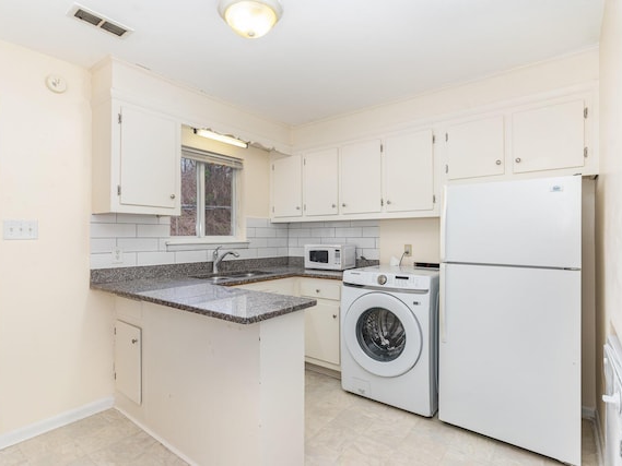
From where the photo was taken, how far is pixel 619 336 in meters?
1.38

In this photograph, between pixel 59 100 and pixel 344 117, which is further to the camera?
pixel 344 117

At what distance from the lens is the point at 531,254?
196 centimetres

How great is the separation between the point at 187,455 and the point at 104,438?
2.01 feet

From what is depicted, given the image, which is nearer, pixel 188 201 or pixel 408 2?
pixel 408 2

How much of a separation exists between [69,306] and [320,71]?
7.56 ft

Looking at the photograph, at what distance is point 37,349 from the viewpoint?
211cm

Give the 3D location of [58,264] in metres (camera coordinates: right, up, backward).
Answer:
(-1.62, -0.20, -2.20)

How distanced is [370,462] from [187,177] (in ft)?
8.42

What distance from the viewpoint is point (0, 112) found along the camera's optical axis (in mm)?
1967

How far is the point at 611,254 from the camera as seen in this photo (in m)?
1.64

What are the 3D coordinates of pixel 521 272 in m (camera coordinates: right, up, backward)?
(1.18, -0.22, -1.98)

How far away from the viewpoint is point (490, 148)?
2.49m

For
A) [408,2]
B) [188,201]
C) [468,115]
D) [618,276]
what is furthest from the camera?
[188,201]

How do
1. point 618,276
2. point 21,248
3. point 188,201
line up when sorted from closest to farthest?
1. point 618,276
2. point 21,248
3. point 188,201

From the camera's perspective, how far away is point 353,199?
3178 mm

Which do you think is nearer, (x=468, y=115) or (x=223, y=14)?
(x=223, y=14)

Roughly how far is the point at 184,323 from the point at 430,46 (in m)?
2.14

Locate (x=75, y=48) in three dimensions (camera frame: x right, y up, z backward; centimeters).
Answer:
(-143, 112, -208)

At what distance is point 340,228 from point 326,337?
112 cm

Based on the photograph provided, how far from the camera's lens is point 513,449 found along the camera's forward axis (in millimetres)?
2030

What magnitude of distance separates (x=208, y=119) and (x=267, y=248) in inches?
58.2

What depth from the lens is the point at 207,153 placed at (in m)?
3.18
